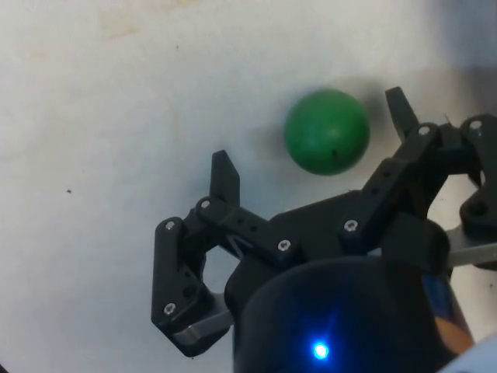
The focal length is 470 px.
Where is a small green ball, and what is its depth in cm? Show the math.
Location: (327, 128)
Opposite edges: (296, 163), (357, 102)
Apparent size = sqrt((357 - 296)^2 + (163 - 102)^2) = 86 px
True size ≈ 4.2 cm
Depth = focal length * true size / apparent size = 470 * 4.2 / 86 = 23.0 cm
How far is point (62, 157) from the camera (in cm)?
28.9
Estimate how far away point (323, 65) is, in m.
0.241
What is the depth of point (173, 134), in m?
0.273
